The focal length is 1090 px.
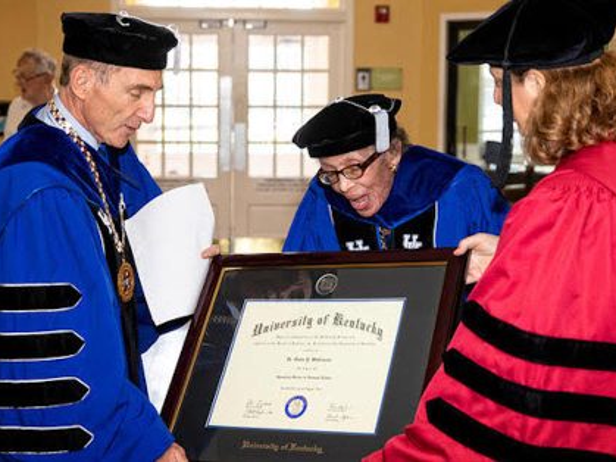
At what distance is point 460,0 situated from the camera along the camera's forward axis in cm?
1098

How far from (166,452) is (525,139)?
990 mm

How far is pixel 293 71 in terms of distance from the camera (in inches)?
455

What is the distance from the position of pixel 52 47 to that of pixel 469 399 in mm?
10085

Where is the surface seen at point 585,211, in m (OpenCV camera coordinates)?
(0.43, -0.03, 1.66)

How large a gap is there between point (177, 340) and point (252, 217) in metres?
9.08

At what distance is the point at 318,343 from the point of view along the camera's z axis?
234 centimetres

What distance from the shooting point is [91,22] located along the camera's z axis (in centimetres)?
240

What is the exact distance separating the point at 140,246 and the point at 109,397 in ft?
1.45

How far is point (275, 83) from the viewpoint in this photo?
38.1 feet

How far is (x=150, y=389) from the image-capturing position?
2735 mm

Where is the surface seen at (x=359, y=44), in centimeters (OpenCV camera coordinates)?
(54, -194, 1132)

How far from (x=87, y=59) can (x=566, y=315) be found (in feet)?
4.21

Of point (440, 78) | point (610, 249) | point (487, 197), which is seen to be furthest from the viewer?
point (440, 78)

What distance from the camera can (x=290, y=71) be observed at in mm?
11558

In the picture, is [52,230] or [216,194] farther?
[216,194]

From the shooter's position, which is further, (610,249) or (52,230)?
(52,230)

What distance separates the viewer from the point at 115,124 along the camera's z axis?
2.46 m

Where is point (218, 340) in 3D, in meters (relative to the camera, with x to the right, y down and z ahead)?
(-0.20, 0.25, 2.44)

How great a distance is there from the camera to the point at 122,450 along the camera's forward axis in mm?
2211

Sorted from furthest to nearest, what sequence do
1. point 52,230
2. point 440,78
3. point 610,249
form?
point 440,78
point 52,230
point 610,249

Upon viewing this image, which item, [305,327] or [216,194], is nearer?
[305,327]

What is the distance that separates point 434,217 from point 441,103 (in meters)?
8.39
